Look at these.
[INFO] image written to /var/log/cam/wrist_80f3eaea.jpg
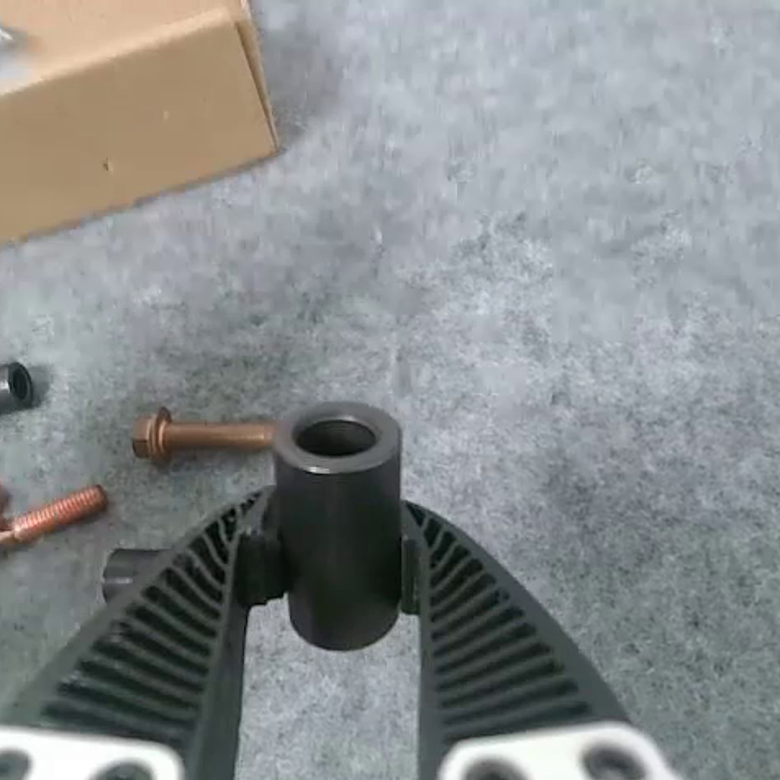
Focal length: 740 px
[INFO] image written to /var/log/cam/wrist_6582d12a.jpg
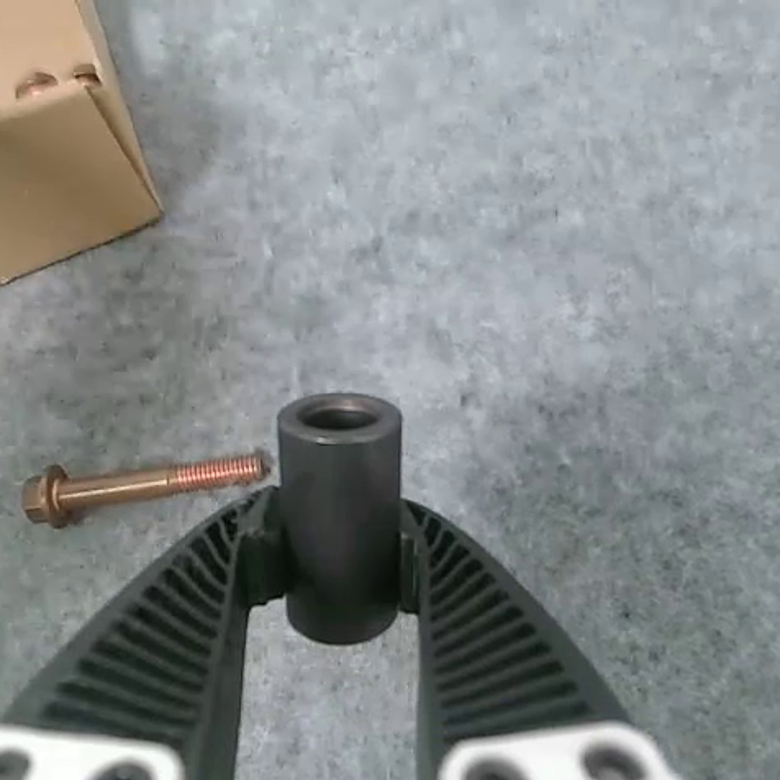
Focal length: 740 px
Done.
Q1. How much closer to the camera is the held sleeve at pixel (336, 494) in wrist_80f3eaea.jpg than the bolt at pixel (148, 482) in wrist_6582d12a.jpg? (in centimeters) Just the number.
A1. 13.1

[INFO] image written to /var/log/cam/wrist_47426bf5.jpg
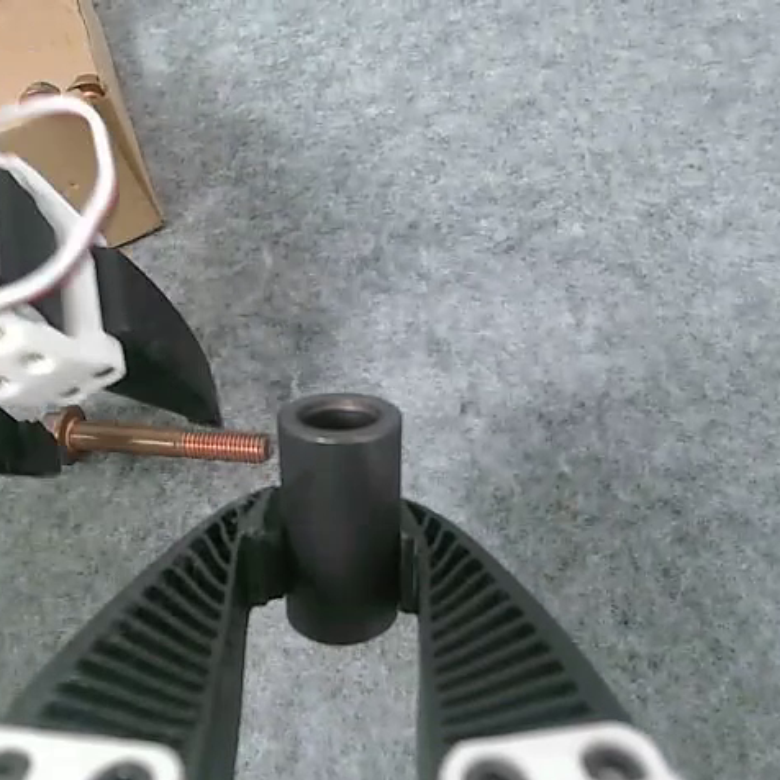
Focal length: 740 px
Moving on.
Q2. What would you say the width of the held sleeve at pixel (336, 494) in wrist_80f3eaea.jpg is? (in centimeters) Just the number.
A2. 1.9

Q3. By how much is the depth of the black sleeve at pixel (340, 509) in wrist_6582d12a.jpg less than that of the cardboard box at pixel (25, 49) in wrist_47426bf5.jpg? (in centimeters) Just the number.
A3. 23.5

